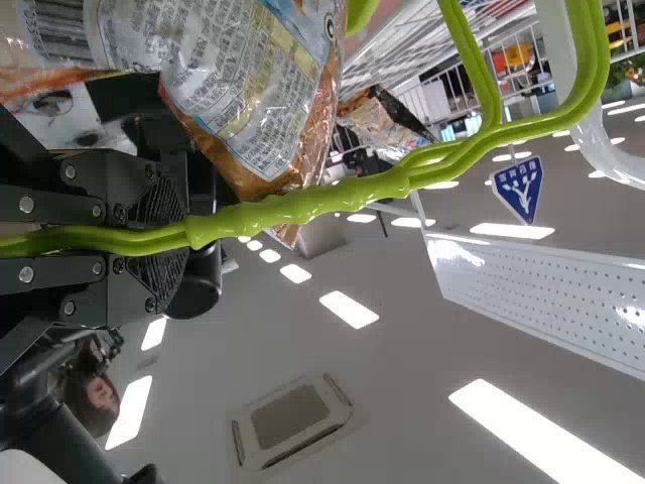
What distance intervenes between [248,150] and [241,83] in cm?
2.4

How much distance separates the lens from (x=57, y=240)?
0.119 m

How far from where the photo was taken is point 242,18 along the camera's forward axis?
5.22 inches

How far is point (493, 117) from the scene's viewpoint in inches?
5.63

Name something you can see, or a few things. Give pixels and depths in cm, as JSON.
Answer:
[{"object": "green handles", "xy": [302, 202], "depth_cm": 14.3}]

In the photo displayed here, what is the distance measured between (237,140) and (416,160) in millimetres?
67

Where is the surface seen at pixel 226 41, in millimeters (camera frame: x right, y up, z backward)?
(-32, 65, -131)

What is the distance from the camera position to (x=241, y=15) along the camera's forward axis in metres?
0.132

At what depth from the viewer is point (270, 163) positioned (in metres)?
0.152

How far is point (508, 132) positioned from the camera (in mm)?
141

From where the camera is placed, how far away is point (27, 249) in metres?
0.117

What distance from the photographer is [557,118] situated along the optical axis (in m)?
0.135

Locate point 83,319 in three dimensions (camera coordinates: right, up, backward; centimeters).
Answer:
(-7.5, -2.5, -12.3)
